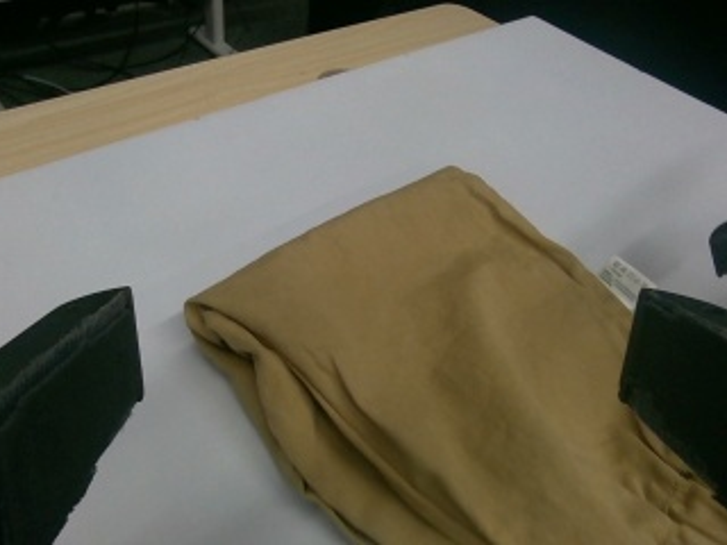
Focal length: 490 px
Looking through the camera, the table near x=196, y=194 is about 0.272 m away.
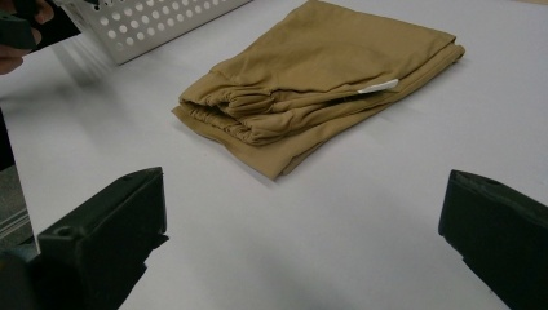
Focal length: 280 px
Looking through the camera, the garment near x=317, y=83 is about 0.233 m away.
